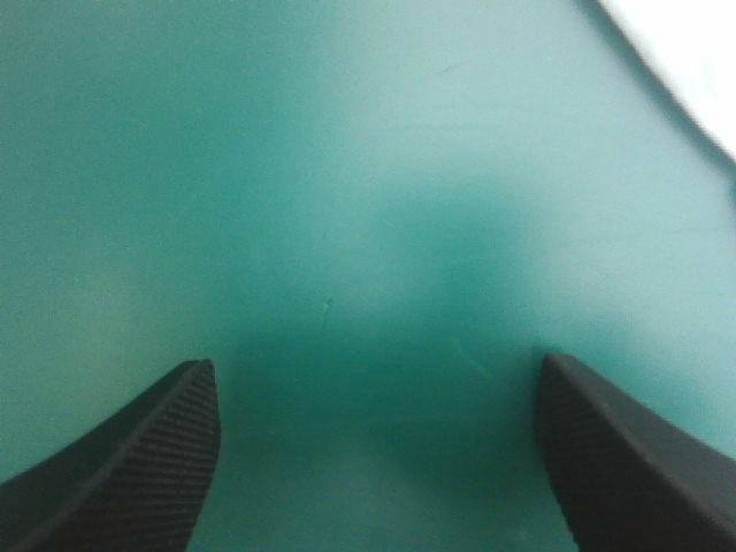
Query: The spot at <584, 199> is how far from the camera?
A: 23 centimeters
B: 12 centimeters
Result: B: 12 centimeters
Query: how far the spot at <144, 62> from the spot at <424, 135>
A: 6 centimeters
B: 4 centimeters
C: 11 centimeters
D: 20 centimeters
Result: A: 6 centimeters
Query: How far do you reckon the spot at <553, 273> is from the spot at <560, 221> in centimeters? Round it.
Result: 1 centimeter.
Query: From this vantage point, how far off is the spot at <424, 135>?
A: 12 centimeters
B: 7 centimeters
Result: A: 12 centimeters
